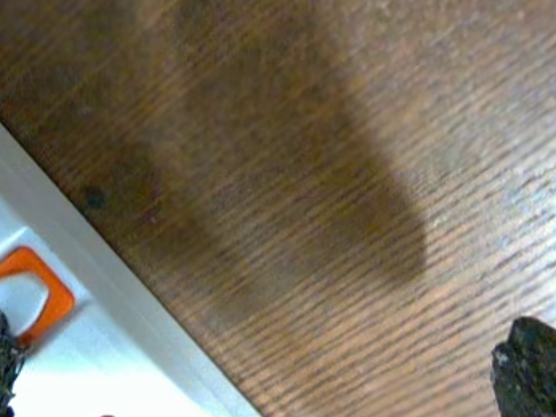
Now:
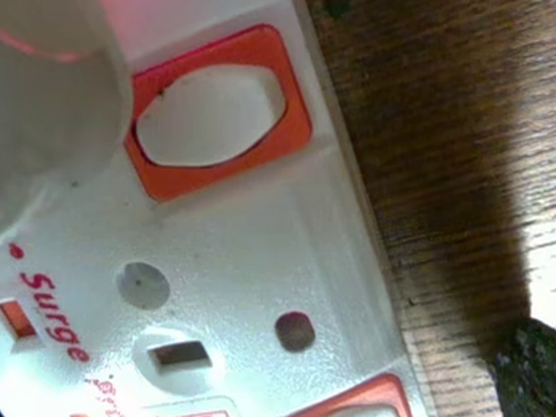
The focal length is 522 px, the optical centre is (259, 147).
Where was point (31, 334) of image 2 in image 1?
out of view
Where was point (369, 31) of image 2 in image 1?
[123, 208]
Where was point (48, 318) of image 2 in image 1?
out of view
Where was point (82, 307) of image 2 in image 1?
out of view
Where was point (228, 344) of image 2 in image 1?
out of view
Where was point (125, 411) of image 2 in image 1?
out of view
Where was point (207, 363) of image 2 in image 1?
out of view
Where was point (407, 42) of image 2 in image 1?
[150, 208]
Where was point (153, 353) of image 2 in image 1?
out of view
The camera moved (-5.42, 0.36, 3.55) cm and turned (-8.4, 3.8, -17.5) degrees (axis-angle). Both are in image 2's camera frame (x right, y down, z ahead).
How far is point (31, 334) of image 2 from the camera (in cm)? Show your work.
Match in image 1: out of view, so can't triangulate
Depth by eye ≈ 7.6 cm
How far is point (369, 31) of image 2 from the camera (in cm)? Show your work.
Match in image 1: (123, 208)
Lens distortion: small
Corrected for the turn = (123, 208) rotated by (8.4, -3.8, 17.5) degrees = (85, 83)
Parallax in x = 85 - 369 = -284 px
Pixels from centre = 85 - 259 = -174 px
Depth = (focal length × move right - pixels from centre × move ahead) / parallax = (522 × (-5.42) - (-174) × 3.55) / (-284) = (-2829.24 - (-617.7)) / (-284) = -2211.54 / (-284) = 7.8 cm
